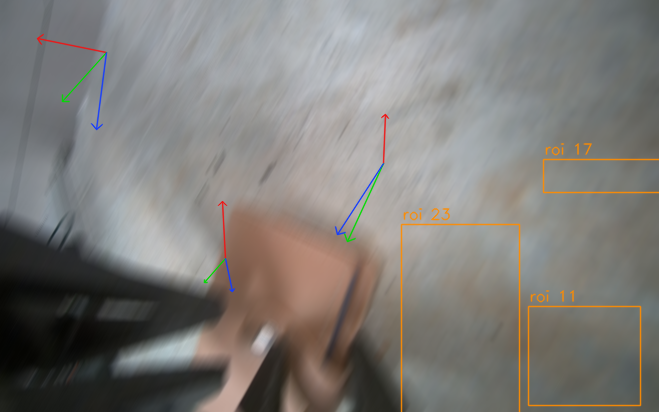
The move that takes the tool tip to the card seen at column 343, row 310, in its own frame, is 1 cm to the right, 1 cm up and 1 cm forward.
